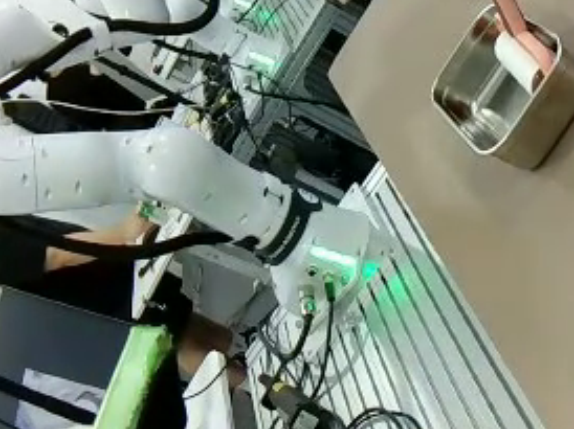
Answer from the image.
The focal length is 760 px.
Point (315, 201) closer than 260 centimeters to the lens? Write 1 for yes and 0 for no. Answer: 1
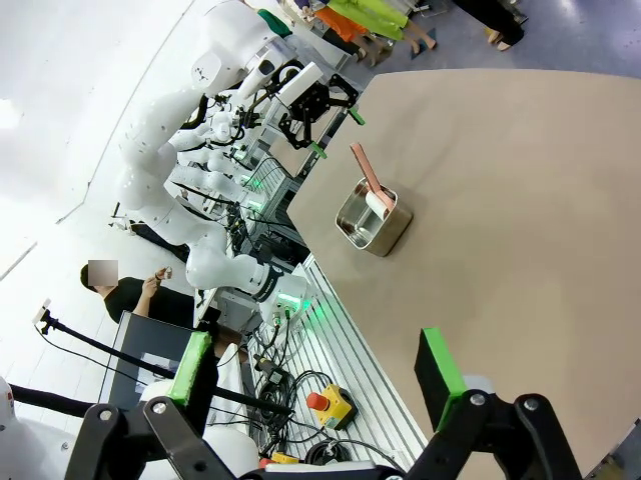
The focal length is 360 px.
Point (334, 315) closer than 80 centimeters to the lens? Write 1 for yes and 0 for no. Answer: 0
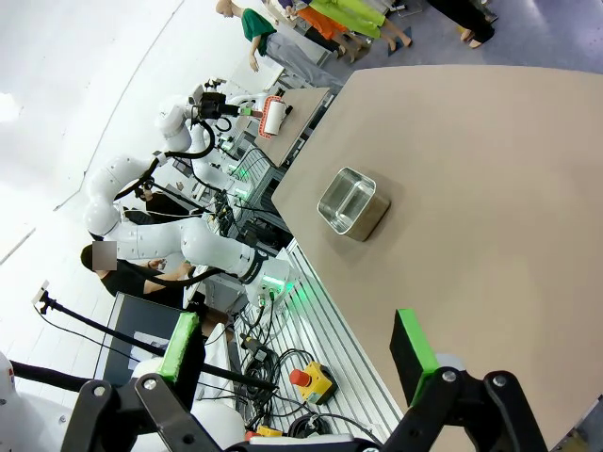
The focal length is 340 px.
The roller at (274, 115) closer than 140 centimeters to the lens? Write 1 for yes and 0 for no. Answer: 1
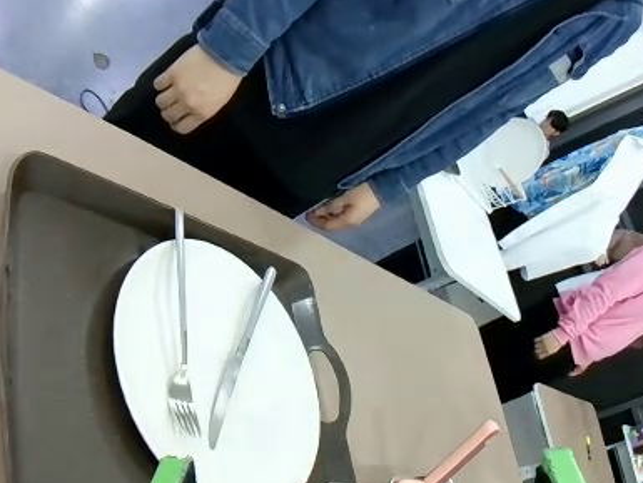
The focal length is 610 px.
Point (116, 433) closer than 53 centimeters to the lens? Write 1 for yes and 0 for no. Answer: 1
